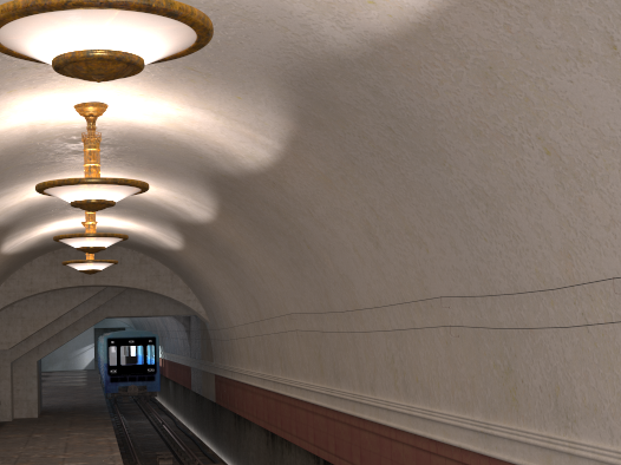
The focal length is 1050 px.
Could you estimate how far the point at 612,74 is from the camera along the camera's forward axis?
4.68 metres

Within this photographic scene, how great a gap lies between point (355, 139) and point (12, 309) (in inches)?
694

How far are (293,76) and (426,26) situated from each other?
6.22 feet

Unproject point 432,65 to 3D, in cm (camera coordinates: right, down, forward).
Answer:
(67, -92, 586)

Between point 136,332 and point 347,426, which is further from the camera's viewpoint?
point 136,332

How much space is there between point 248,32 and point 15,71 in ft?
6.74

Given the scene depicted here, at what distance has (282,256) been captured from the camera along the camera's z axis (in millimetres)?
12914

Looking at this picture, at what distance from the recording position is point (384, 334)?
33.5 feet

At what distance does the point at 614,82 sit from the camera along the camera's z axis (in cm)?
471

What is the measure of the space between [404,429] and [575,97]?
212 inches

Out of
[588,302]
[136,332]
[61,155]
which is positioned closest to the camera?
[588,302]

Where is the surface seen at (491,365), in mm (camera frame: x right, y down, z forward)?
(1306, 963, 7670)

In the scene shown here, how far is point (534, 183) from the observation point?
5979 mm

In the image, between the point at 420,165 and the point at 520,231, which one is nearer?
the point at 520,231

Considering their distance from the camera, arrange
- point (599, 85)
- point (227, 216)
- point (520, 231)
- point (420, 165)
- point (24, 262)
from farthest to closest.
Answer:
1. point (24, 262)
2. point (227, 216)
3. point (420, 165)
4. point (520, 231)
5. point (599, 85)

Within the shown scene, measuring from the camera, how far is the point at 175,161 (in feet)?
38.2

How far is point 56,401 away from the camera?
30.9m

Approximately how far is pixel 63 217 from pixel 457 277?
1101 centimetres

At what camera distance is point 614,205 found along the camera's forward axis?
5345 mm

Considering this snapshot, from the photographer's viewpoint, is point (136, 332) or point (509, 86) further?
point (136, 332)

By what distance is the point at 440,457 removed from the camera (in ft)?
29.3

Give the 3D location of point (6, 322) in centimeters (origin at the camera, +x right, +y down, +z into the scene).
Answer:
(-698, 207, 2359)

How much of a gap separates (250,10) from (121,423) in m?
28.9
